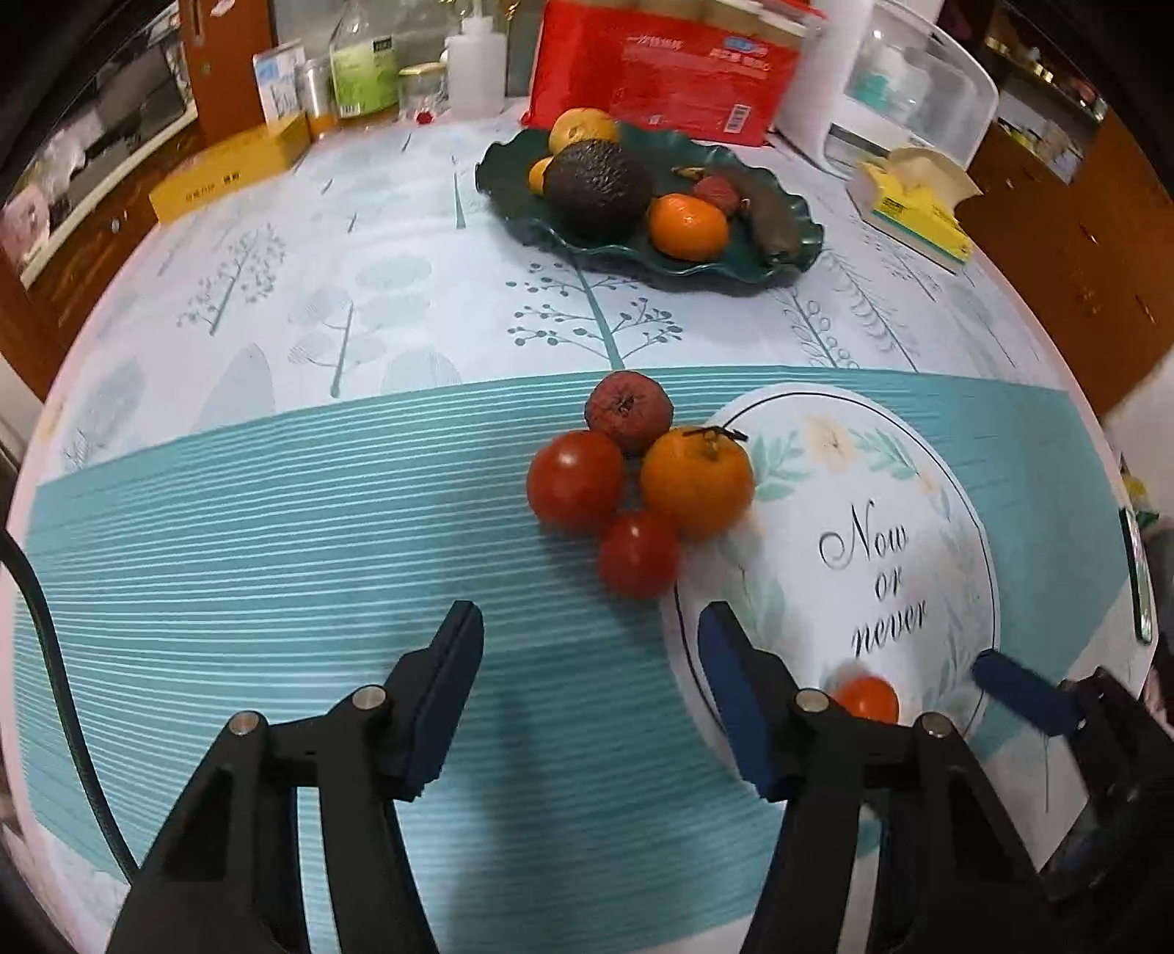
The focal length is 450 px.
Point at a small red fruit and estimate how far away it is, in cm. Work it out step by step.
Pixel: (637, 548)
Edge pixels: (639, 512), (639, 598)
Size in the image = 598 − 512 = 86 px
True size ≈ 2.6 cm
Depth = focal length × true size ÷ size in the image = 450 × 2.6 ÷ 86 = 13.6 cm
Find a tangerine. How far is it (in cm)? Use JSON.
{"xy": [690, 230], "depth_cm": 20.4}
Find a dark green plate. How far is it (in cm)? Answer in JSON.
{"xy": [503, 170], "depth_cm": 24.1}
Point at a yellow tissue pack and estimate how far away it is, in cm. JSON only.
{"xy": [907, 197], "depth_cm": 28.5}
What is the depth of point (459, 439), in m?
0.169
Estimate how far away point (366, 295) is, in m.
0.202
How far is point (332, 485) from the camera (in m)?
0.155
